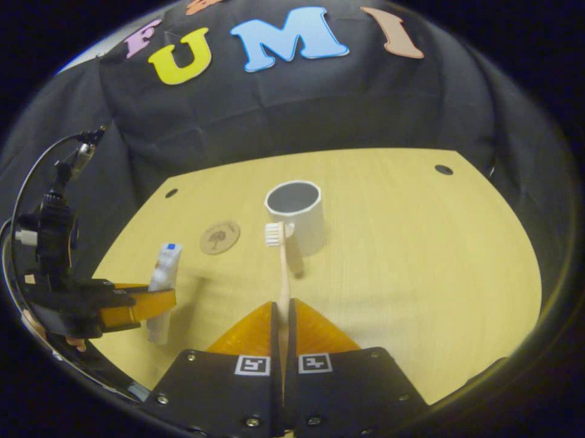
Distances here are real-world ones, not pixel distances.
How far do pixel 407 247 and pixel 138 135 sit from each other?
1.203 m

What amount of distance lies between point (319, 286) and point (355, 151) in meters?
0.513

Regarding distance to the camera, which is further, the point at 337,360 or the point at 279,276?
the point at 279,276

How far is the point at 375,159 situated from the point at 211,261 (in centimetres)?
52.1

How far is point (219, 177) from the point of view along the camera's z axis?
61.6 cm

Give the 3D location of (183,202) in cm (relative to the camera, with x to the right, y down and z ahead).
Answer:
(-33.3, -5.9, 53.2)

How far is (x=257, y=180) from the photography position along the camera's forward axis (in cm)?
54.3

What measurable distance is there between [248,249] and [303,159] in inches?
15.61

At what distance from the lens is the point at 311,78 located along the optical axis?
19.12 inches

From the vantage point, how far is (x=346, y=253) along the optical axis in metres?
0.294

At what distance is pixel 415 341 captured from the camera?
15.8 cm

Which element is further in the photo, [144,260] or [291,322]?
[144,260]

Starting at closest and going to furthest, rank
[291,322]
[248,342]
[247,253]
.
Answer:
[248,342] → [291,322] → [247,253]

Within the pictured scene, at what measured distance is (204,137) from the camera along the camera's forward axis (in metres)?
0.702

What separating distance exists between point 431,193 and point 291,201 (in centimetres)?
31.7

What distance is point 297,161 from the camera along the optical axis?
597mm

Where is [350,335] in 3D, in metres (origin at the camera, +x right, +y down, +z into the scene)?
(0.073, 0.160, 0.192)

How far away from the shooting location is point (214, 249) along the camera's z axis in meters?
0.351

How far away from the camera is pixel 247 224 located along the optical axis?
39.8 centimetres

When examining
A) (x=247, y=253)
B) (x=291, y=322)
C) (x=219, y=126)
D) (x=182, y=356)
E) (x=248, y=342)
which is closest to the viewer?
(x=182, y=356)

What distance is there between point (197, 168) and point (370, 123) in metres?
0.765

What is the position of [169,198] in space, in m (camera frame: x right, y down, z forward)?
(-0.428, -0.087, 0.588)

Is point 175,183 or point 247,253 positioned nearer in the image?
point 247,253
